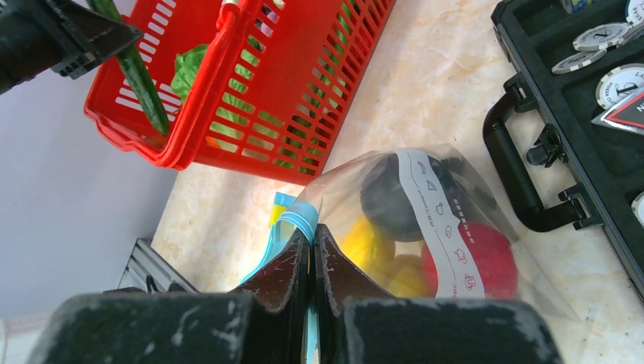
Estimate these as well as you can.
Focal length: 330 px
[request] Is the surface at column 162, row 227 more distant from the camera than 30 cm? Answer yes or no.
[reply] Yes
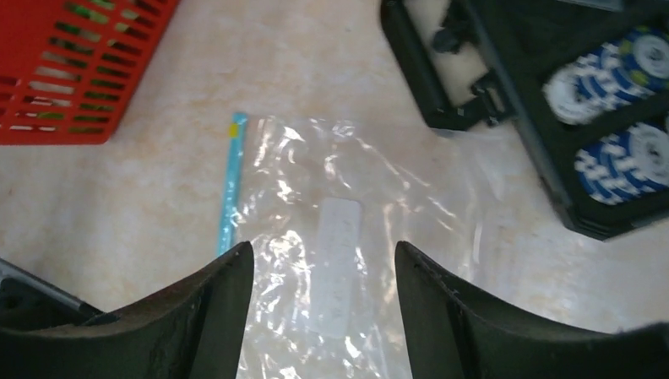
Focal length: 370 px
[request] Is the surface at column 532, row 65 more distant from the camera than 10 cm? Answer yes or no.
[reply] Yes
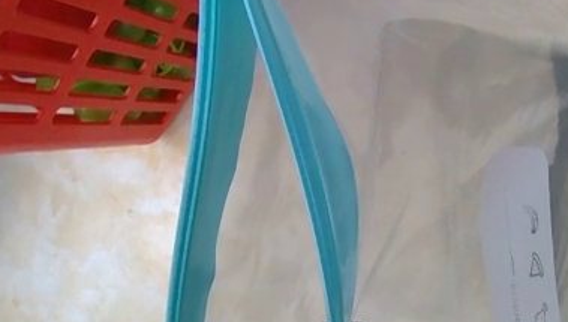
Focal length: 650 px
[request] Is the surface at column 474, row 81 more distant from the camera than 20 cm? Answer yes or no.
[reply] Yes
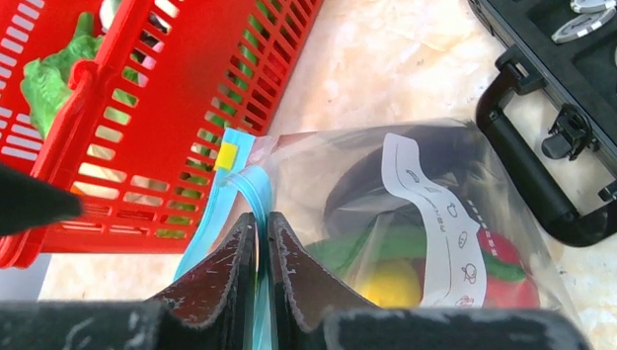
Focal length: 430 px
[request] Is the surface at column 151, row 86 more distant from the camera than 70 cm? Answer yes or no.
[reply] No
